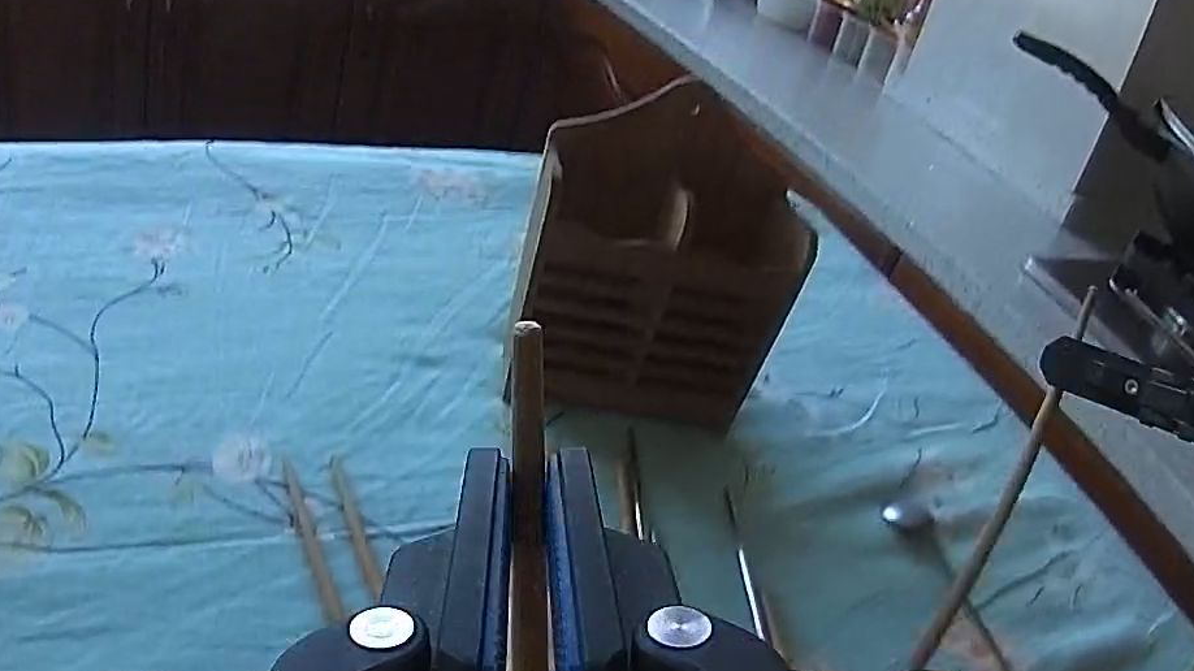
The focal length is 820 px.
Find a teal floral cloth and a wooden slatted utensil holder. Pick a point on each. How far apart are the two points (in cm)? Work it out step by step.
Teal floral cloth: at (113, 340), depth ≈ 44.3 cm
Wooden slatted utensil holder: at (684, 280), depth ≈ 42.5 cm
Gap in the image plane ≈ 33.0 cm
Depth gap = 44.3 − 42.5 = 1.8 cm
Distance = √(gap in the image plane² + depth gap²) = √(33.0² + 1.8²) = 33.0 cm
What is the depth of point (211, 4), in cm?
118.1
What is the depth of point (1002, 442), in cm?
53.5
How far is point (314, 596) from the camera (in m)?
0.345
